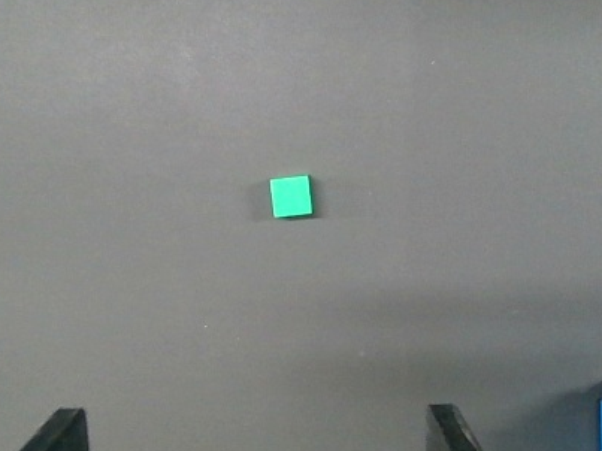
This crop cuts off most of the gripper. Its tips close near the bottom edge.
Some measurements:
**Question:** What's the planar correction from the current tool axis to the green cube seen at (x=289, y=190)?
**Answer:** right: 0.3 cm; up: 6.2 cm

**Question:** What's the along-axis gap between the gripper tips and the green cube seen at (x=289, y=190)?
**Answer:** 38.4 cm

